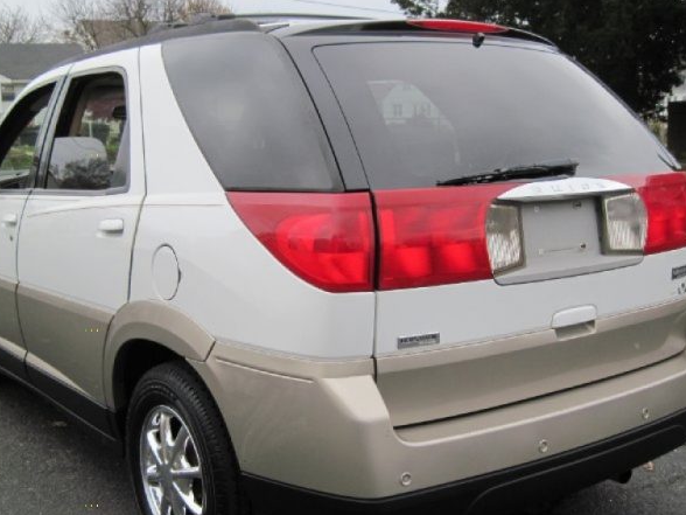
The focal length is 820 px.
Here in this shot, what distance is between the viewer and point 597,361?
2.66 metres

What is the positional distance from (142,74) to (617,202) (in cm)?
171

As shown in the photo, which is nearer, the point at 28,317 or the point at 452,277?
the point at 452,277

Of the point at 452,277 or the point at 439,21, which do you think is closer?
the point at 452,277

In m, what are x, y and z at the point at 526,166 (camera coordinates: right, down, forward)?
(0.56, -0.28, 2.55)

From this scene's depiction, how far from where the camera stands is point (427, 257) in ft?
7.46

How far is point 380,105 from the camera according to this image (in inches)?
98.2

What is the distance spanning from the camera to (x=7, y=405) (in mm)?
4639

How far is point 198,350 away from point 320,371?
1.53 ft

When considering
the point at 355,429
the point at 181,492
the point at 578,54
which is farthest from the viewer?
the point at 578,54

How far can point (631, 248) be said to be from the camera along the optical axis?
8.86 feet

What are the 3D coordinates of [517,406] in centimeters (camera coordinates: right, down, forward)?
(51, 44, 244)

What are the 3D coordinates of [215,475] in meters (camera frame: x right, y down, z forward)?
(-0.39, 0.66, 2.47)

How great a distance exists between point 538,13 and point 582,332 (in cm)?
2653

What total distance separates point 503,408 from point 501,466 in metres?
0.19

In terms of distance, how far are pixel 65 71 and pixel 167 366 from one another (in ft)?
5.48

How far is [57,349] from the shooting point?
11.3 feet

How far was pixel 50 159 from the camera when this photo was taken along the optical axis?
11.9ft

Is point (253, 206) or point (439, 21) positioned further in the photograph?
point (439, 21)

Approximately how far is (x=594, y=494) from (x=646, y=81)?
27.8m

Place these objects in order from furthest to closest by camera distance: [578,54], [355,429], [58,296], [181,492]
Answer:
[578,54] > [58,296] > [181,492] > [355,429]

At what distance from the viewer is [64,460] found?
384 centimetres

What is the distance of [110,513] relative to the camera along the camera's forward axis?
331 centimetres
